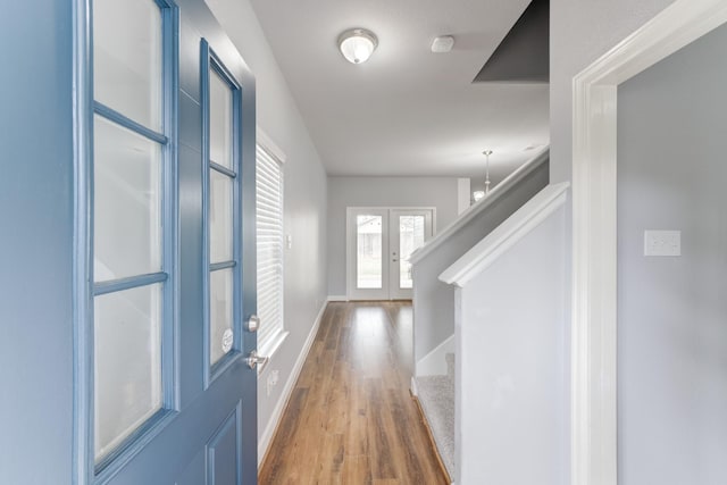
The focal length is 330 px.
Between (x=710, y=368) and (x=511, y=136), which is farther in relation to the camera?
(x=511, y=136)

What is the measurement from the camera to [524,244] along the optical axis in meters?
1.40

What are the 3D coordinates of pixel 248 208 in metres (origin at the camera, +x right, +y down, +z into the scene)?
(-0.40, -0.12, 1.14)

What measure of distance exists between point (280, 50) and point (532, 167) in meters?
1.97

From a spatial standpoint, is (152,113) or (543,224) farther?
(543,224)

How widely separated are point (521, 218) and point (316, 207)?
3.62 meters

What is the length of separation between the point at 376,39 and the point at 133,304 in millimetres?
2055

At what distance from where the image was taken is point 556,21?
1.46 m

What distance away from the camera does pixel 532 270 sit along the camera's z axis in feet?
4.60

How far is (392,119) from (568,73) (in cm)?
225

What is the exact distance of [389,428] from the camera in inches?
84.7

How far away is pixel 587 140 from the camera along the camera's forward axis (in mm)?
1309

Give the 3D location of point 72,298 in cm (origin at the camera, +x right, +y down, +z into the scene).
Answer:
(-43, 8, 48)

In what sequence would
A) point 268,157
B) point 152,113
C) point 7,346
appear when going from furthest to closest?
point 268,157 > point 152,113 > point 7,346

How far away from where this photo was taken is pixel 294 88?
2.74 meters

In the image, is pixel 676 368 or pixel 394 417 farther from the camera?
pixel 394 417

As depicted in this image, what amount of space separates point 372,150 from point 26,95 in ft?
14.5

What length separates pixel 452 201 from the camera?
6.59m

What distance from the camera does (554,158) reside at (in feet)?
4.86

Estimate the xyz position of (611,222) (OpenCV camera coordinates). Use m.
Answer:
(1.00, -0.08, 1.31)

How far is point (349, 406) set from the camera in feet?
8.01

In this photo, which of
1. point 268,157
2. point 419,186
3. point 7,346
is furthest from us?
point 419,186

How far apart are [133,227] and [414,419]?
7.14 feet
